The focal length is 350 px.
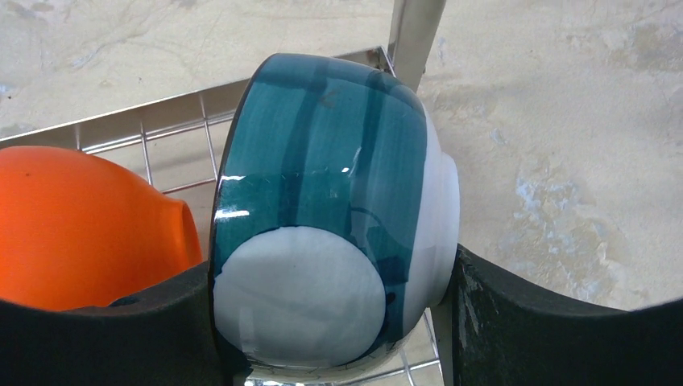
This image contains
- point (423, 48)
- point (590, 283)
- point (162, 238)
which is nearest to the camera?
point (162, 238)

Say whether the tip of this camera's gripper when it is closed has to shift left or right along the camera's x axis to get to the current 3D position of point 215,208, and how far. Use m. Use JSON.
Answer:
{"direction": "left", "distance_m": 0.029}

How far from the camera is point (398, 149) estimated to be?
86 mm

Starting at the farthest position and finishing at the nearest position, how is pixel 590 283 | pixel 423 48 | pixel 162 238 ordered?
1. pixel 590 283
2. pixel 423 48
3. pixel 162 238

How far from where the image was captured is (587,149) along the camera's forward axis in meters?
0.248

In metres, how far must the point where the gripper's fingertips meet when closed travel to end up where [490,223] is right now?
0.132

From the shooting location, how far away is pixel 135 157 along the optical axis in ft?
0.833

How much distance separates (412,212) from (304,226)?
0.026 meters

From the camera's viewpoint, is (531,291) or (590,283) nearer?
(531,291)

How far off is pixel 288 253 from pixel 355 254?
1.5 cm

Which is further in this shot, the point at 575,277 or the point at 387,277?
the point at 575,277

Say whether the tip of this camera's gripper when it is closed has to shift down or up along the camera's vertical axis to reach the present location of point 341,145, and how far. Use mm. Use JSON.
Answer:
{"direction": "up", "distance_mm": 28}

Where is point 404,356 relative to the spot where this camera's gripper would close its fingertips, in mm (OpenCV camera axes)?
(37, 83, 67)

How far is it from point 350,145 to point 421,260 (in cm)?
3.3

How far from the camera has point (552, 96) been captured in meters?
0.258

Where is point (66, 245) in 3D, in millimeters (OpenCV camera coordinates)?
(-92, 15, 112)

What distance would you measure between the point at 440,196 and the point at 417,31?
0.103 metres

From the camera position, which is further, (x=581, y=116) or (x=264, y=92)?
(x=581, y=116)

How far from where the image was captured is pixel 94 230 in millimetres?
119

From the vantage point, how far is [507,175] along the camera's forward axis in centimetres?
24.5

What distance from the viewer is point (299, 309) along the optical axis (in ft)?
0.263

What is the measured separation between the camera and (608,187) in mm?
241

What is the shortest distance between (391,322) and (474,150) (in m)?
0.194

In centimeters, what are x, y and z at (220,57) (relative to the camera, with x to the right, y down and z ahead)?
(-10.0, -11.1, 27.2)

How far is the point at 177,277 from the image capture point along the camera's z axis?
92 mm

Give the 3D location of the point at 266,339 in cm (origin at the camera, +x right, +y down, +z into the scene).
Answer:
(-1.9, 3.3, 8.2)
